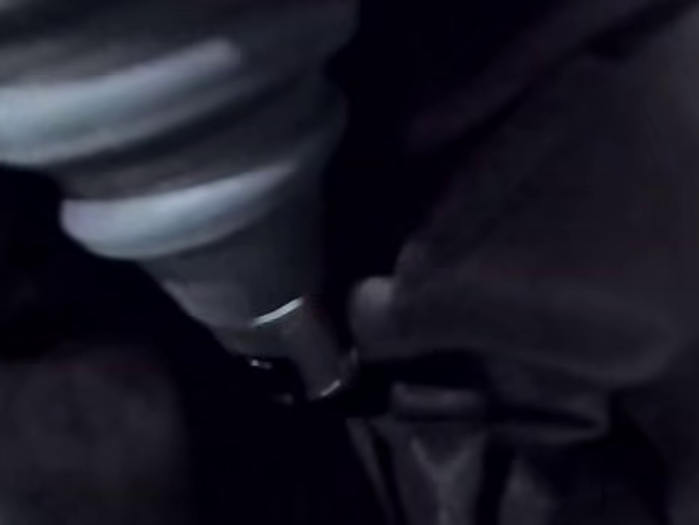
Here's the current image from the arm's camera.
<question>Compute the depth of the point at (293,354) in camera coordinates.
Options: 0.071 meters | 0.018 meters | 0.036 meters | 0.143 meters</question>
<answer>0.071 meters</answer>
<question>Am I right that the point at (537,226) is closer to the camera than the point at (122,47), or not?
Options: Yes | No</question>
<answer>No</answer>
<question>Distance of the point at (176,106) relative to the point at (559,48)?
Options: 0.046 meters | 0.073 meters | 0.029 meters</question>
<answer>0.046 meters</answer>
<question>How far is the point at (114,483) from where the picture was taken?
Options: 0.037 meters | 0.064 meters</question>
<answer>0.064 meters</answer>
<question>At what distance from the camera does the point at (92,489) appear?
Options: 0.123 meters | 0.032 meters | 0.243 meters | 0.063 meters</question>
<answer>0.063 meters</answer>
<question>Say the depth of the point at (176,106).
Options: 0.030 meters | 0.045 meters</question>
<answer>0.045 meters</answer>
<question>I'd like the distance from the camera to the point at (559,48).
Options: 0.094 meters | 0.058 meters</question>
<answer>0.058 meters</answer>
